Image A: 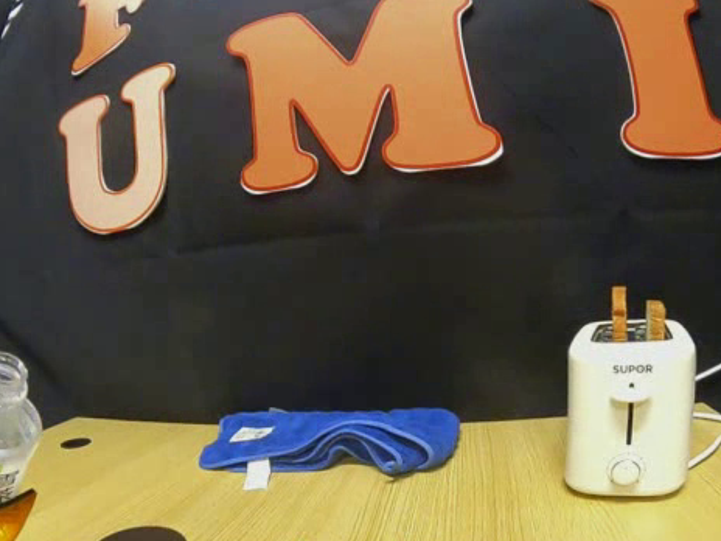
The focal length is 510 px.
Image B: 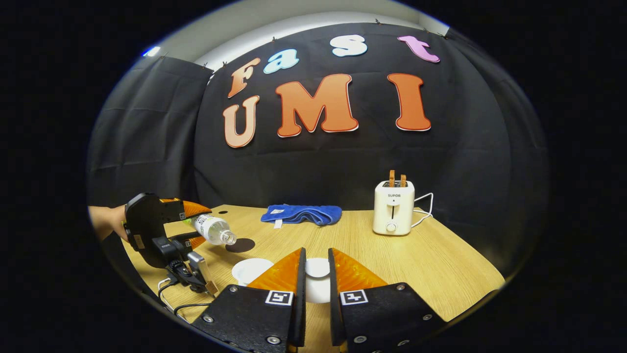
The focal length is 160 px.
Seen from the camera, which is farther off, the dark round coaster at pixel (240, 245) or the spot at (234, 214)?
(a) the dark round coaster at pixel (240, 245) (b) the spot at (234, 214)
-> (b)
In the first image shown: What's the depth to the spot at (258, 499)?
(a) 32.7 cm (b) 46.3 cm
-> (b)
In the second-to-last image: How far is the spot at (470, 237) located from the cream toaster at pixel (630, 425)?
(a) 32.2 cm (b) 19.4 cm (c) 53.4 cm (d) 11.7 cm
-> (a)
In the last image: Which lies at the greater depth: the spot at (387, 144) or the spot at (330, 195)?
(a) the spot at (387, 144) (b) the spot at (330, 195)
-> (b)
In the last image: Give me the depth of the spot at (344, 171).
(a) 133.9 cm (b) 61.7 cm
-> (b)
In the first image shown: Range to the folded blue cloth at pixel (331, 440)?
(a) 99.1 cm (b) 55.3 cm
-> (b)
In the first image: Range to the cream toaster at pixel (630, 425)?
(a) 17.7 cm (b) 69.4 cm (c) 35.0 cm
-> (c)
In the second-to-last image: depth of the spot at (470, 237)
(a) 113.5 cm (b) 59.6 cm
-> (b)
